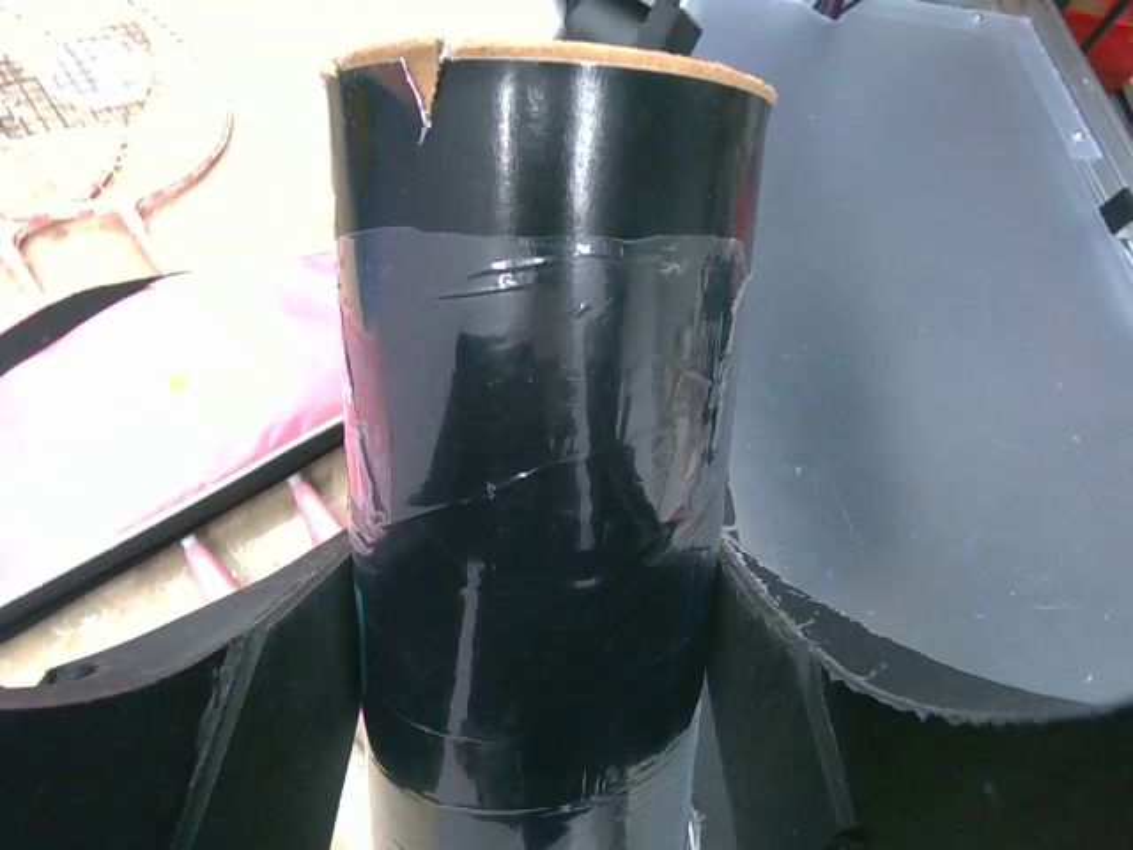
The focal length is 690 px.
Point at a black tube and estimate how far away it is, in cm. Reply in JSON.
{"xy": [544, 220], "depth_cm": 7.9}
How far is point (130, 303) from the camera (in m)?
0.347
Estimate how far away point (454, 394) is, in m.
0.087
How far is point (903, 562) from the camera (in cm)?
40.4
